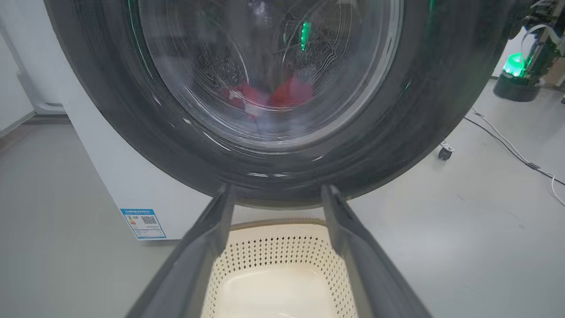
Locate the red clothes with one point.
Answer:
[291, 92]

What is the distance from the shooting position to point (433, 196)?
0.736 m

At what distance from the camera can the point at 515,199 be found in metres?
0.769

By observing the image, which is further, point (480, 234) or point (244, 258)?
point (480, 234)

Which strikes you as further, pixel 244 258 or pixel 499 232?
pixel 499 232

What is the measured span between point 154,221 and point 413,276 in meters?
0.586

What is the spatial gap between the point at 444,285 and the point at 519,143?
1.258 metres

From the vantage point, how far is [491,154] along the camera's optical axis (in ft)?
3.390

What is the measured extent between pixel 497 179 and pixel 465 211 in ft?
1.121

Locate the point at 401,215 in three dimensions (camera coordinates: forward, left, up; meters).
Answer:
(0.645, -0.355, -0.183)

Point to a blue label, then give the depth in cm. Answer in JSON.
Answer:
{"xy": [143, 222], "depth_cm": 43.9}

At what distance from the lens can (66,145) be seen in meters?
0.727

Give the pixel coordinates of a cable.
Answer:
[507, 141]

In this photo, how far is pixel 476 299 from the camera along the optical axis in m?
0.461

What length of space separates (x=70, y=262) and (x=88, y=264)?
41mm

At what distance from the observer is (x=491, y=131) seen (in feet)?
4.147

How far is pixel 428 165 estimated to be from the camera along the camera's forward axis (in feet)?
2.918

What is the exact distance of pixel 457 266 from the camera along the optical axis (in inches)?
20.68

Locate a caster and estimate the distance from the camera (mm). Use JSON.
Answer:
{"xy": [444, 152], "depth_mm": 936}

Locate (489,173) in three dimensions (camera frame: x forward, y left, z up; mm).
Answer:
(895, -885, -78)
